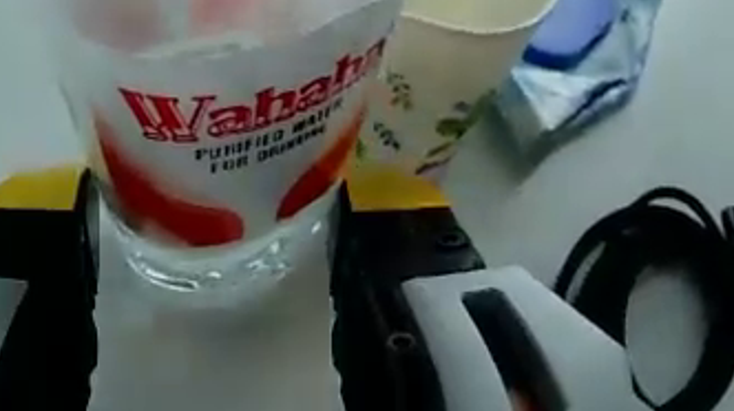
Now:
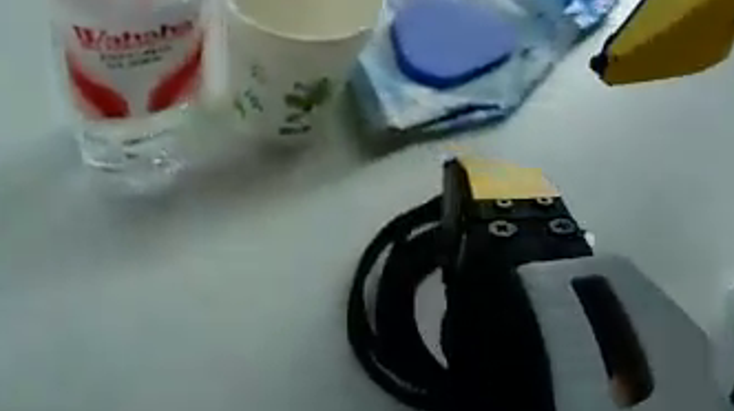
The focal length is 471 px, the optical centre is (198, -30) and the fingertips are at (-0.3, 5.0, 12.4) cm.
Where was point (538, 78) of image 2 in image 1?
[646, 41]
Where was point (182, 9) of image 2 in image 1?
[372, 21]
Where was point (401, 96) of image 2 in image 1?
[539, 89]
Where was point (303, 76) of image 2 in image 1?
[468, 90]
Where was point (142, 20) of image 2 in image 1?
[297, 60]
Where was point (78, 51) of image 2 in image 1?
[144, 146]
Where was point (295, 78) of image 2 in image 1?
[456, 95]
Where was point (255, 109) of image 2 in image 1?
[386, 147]
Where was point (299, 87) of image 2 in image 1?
[460, 107]
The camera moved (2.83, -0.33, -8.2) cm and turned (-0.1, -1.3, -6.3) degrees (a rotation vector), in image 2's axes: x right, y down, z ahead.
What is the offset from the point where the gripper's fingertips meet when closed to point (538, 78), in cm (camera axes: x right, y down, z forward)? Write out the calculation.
Same point in image 1: (646, 41)
Lens distortion: too large to triangulate
Estimated depth ≈ 25.4 cm
Right of the camera ≈ 23.3 cm
Down from the camera ≈ 7.4 cm
From the fingertips = (right, down, depth) − fingertips = (23.3, 7.4, 25.4) − (-0.3, 5.0, 12.4) = (23.6, 2.4, 13.0) cm
Would closing now pinch that exact spot? no
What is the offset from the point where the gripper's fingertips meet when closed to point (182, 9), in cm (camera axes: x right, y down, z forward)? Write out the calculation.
Same point in image 1: (372, 21)
Lens distortion: small
Without the rotation = (372, 21) rotated by (0.1, 1.3, 6.3) degrees = (378, 40)
Disparity in x = 378 − 182 = 196 px
Pixels from centre = 378 − 198 = 180 px
Depth = (focal length × move right − pixels from centre × move ahead) / disparity = (471 × 2.83 − 180 × (-8.2)) / 196 = (1332.93 − (-1476)) / 196 = 2808.93 / 196 = 14.3 cm
Right of the camera = (x − centre x) × depth / focal length = (182 − 198) × 14.3 / 471 = -0.5 cm
Down from the camera = (y − centre y) × depth / focal length = (9 − (-30)) × 14.3 / 471 = 1.2 cm
From the fingertips = (right, down, depth) − fingertips = (-0.5, 1.2, 14.3) − (-0.3, 5.0, 12.4) = (-0.2, -3.8, 1.9) cm
Would closing now pinch that exact spot? no
